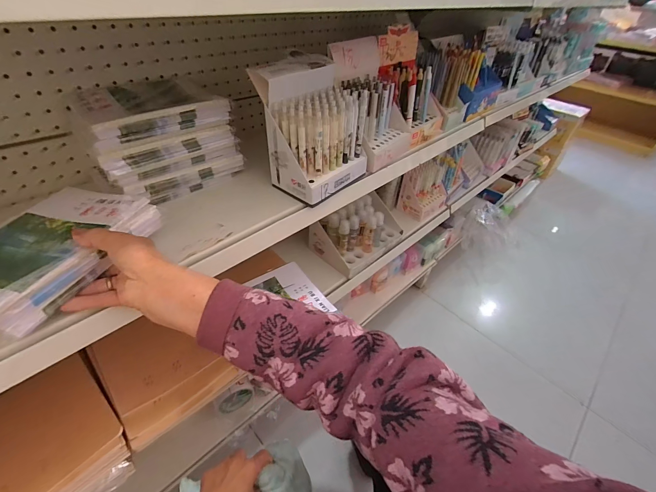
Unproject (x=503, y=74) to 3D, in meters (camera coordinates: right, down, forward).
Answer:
(0.525, -0.512, 0.932)

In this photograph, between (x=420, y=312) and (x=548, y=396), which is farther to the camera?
(x=420, y=312)

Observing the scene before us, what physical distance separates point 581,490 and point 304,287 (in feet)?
1.552

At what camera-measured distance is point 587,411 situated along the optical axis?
3.107ft

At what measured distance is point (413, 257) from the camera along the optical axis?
1.057m

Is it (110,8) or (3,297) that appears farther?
(3,297)

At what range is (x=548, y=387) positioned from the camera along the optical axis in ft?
3.222

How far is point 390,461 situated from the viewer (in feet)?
0.766

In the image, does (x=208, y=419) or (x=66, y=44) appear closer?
(x=66, y=44)

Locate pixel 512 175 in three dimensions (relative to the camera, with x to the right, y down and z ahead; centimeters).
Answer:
(96.1, -36.7, 162.9)

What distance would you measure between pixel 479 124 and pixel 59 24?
0.899 meters

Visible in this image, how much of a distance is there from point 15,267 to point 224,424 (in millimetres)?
520

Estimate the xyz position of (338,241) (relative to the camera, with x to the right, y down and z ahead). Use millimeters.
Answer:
(26, -11, 769)

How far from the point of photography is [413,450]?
22.1 centimetres

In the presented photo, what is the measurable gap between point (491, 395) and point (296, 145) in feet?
3.750

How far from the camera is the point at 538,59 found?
1.072 metres

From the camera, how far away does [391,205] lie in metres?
0.968

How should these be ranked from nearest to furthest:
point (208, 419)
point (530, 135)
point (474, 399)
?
point (474, 399) → point (208, 419) → point (530, 135)

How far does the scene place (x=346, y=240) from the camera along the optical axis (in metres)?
0.764

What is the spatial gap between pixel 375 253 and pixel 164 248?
1.675ft

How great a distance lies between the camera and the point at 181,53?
1.767 ft

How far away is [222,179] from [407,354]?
44.0 centimetres

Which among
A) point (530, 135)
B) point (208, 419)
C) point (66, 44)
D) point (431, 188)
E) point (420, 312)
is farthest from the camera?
point (530, 135)
